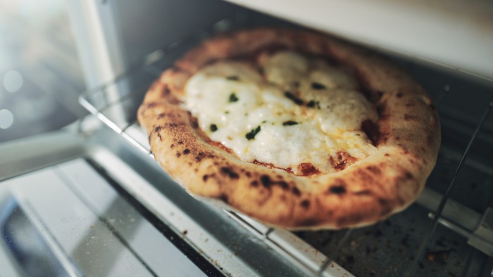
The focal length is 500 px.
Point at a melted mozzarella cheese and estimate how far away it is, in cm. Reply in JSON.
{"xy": [282, 110], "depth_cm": 38.7}
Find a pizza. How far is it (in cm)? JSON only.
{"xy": [294, 129], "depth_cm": 36.8}
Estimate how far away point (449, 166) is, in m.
0.41
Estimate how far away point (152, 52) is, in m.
0.48
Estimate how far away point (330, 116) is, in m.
0.38
